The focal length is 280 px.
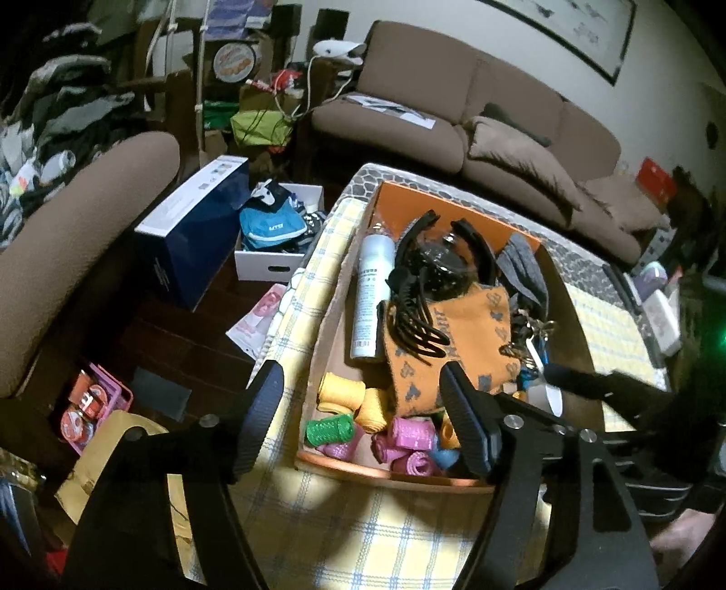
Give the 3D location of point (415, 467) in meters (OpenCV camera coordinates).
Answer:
(0.040, 0.126, 0.172)

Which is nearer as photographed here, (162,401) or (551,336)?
(551,336)

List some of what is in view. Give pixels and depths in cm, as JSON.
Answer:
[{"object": "orange cardboard box", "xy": [458, 207], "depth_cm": 31.4}]

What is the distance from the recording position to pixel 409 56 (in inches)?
42.61

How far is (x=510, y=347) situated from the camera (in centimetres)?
21.6

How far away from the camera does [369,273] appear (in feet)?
0.831

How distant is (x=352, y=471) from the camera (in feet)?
0.363

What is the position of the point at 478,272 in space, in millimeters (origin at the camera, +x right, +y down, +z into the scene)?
(131, -23, 293)

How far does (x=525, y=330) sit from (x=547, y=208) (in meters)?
0.969

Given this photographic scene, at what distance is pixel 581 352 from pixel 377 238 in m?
0.240

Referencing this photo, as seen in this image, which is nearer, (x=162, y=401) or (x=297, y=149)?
(x=162, y=401)

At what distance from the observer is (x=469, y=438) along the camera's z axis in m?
0.080

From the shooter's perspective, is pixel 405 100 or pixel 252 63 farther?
pixel 405 100

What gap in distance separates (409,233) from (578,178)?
1750 millimetres

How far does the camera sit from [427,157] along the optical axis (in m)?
0.924

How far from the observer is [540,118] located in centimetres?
112.9

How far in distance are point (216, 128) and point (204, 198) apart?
868 mm

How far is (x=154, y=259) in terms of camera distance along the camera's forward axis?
509 mm
